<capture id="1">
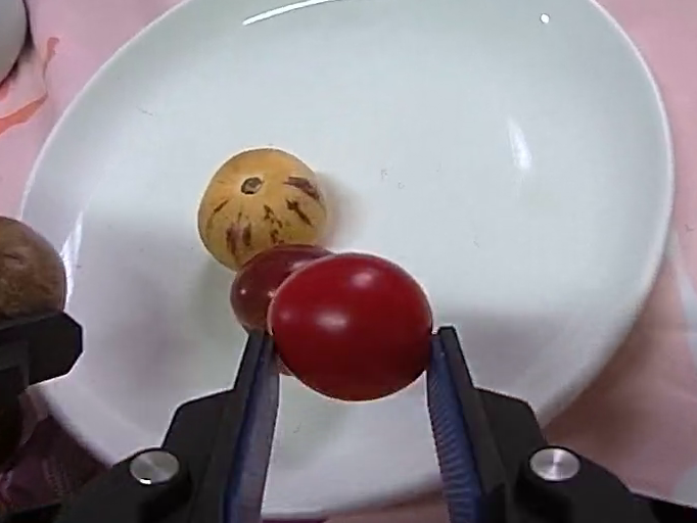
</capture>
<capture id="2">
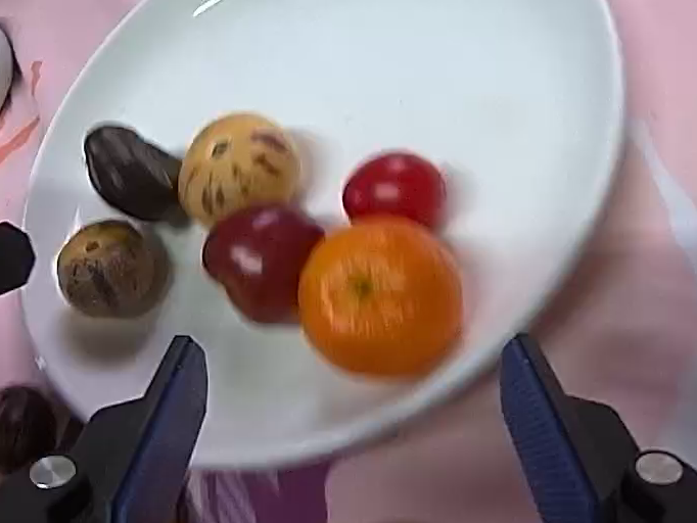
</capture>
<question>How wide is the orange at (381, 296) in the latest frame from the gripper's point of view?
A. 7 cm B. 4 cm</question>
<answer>B. 4 cm</answer>
